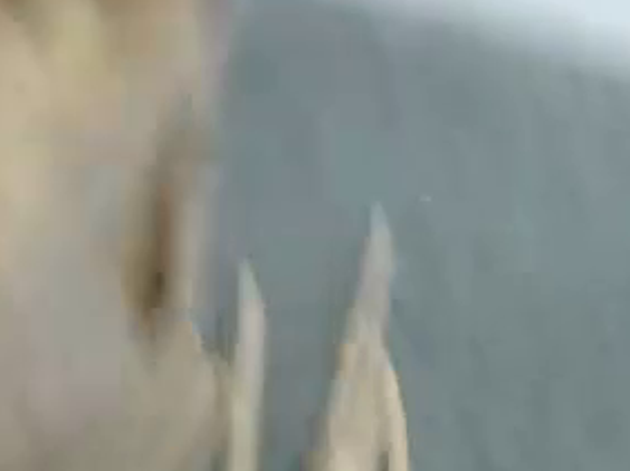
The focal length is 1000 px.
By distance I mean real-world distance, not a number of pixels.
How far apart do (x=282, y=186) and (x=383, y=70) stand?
0.243ft

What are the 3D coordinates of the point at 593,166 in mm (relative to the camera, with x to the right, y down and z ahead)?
(106, -27, 380)

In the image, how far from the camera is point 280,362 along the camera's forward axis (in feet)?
1.020

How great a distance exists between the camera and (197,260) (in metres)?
0.331

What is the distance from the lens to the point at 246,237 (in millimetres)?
340

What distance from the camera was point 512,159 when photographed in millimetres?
378

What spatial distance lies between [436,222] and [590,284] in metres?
0.059

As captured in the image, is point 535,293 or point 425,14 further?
point 425,14

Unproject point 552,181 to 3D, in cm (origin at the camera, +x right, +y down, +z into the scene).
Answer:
(8.8, -2.1, 37.3)

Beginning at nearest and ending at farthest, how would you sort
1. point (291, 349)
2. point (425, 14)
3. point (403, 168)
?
point (291, 349) < point (403, 168) < point (425, 14)

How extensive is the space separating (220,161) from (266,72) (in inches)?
1.94

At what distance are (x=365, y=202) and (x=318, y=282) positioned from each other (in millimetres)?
40

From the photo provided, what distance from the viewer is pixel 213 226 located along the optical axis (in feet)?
1.119

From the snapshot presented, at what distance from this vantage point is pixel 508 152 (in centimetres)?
37.9

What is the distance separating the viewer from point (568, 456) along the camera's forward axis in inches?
11.82

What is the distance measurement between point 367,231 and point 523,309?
60 millimetres

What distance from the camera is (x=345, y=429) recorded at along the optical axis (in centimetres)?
29.8

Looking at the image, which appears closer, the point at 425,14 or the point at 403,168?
the point at 403,168

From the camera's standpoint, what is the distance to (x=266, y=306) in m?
0.323

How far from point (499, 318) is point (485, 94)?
10.6 cm

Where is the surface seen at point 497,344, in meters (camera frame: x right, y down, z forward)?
(0.059, 0.035, 0.323)

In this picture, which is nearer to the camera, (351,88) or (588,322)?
(588,322)

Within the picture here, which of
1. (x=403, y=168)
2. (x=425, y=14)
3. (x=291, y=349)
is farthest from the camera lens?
(x=425, y=14)
